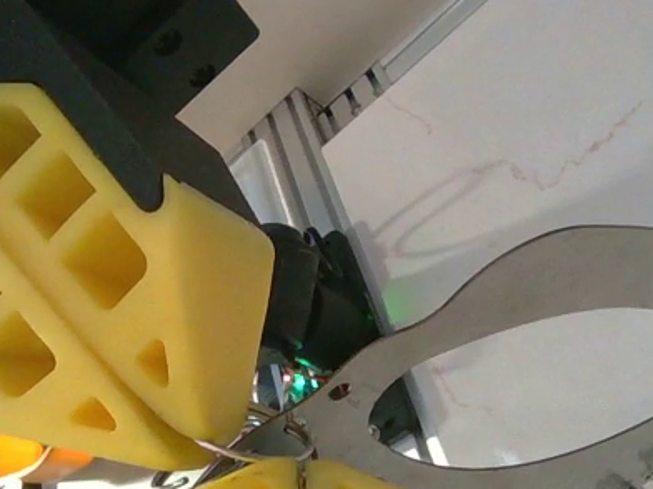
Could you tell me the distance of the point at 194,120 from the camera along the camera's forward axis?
2.370 ft

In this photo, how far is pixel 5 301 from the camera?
91 mm

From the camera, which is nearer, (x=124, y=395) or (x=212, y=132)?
(x=124, y=395)

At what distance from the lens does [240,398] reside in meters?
0.101

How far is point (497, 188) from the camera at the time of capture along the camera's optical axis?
500 millimetres

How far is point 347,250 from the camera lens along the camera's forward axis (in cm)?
56.7

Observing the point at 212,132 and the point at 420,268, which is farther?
the point at 212,132

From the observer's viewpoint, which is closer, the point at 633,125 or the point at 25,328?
the point at 25,328

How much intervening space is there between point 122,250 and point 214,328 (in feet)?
0.058

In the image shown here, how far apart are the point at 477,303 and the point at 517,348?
1.104 ft

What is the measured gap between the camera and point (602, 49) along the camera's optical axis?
19.25 inches

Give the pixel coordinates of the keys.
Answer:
(289,433)

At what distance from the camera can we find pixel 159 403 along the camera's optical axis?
0.091 meters

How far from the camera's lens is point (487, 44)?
56.7 centimetres

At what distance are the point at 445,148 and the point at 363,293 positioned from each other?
138 mm

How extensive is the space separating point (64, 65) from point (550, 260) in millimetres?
86

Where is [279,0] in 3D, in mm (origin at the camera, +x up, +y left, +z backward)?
(240, 47, -646)

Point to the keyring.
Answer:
(552, 270)

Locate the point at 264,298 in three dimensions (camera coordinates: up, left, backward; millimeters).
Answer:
(-9, 10, -109)
